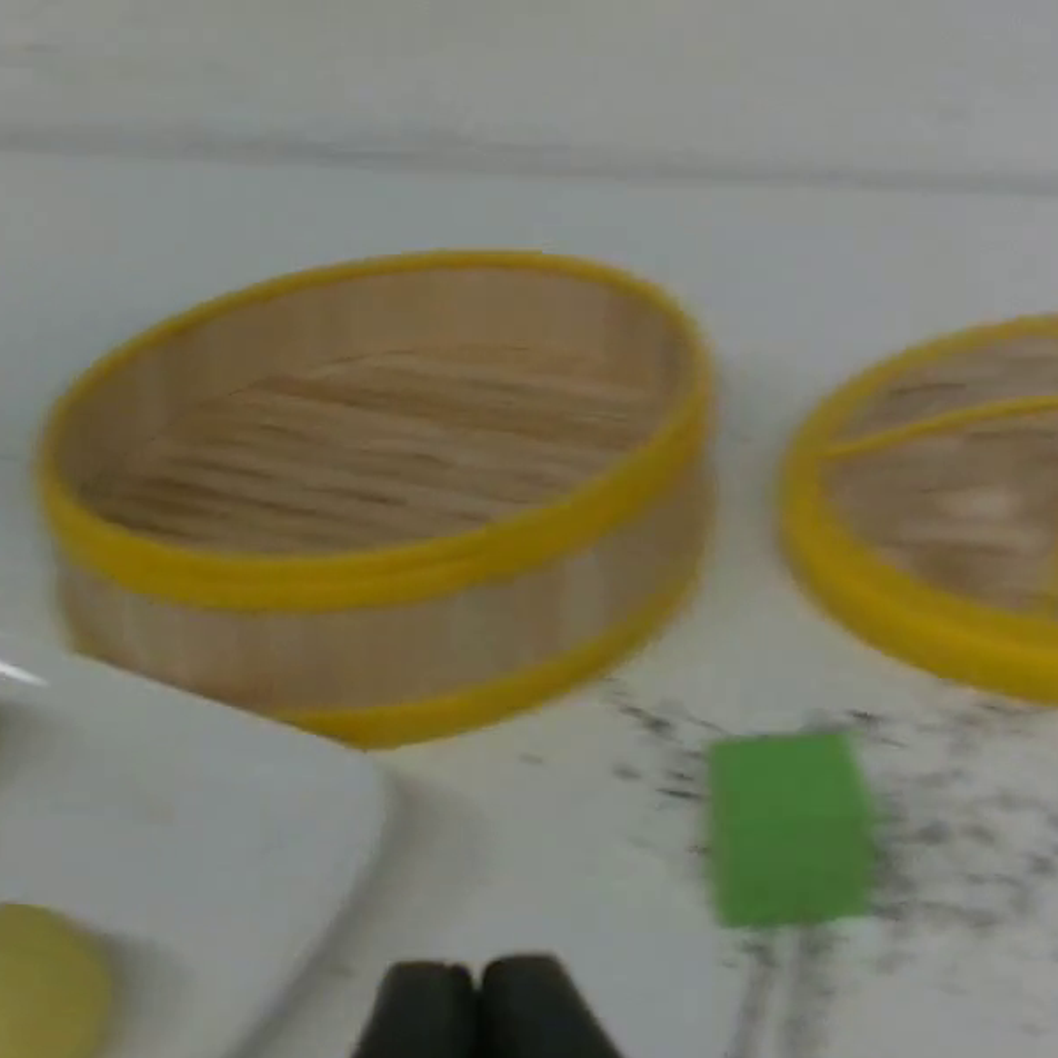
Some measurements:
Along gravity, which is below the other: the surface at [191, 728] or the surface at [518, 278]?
the surface at [191, 728]
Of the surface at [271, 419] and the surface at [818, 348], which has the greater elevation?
the surface at [271, 419]
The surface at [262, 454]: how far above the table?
~2.7 centimeters
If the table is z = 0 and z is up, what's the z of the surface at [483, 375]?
~2.7 centimeters
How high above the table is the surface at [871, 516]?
~2.0 centimeters
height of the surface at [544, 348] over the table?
~3.2 centimeters
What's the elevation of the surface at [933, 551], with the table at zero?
~2.0 centimeters
